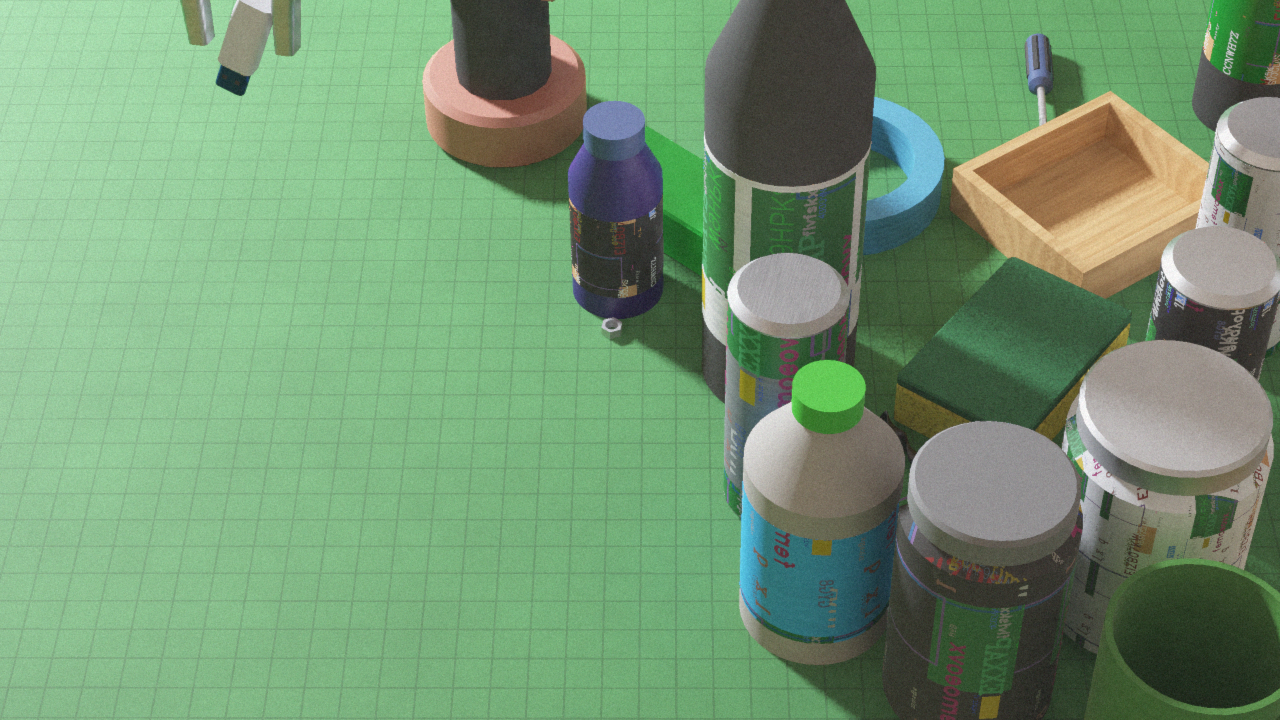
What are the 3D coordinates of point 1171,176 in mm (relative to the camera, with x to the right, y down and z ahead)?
(284, -98, 1257)

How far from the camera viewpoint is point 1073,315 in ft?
3.781

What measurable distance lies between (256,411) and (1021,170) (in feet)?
1.401

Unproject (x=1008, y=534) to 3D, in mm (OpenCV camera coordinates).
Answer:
(143, 68, 915)

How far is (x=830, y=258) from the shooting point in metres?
1.080

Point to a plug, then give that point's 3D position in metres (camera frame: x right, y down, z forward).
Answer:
[243, 44], at (-0.154, -0.122, 0.910)

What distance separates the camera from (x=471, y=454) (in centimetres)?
113.4

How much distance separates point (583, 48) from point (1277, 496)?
0.483m

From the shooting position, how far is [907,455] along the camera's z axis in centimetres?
112.4

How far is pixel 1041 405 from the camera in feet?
3.640

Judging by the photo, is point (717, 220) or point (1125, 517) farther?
point (717, 220)

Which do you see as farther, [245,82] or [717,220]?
[717,220]

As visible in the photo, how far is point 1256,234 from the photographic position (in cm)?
110.5

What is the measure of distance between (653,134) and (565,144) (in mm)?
57

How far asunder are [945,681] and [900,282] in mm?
299

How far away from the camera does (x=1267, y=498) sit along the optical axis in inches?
43.65

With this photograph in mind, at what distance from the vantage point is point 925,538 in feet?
3.067

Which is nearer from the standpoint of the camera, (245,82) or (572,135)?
(245,82)
